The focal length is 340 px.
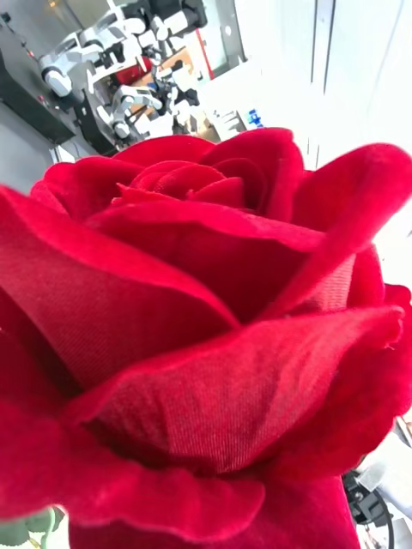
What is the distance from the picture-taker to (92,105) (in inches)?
131.37

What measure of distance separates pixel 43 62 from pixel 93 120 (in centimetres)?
90.8

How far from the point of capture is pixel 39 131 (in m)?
2.408

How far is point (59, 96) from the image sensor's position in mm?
2506

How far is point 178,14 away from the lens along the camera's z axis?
2225mm

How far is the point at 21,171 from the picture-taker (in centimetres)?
202.7

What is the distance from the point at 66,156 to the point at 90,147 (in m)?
0.881

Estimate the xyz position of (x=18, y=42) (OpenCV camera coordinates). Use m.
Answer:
(-1.277, -1.602, 2.290)

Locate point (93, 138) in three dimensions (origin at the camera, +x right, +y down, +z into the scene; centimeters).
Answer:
(-109.9, -136.2, 334.0)

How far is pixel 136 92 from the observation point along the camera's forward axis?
11.308 ft

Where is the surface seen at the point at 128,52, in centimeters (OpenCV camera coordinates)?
(-52.4, -153.8, 230.3)

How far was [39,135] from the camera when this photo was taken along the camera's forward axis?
2434 millimetres

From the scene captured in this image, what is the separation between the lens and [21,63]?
86.84 inches

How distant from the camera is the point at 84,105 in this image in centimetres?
317.6
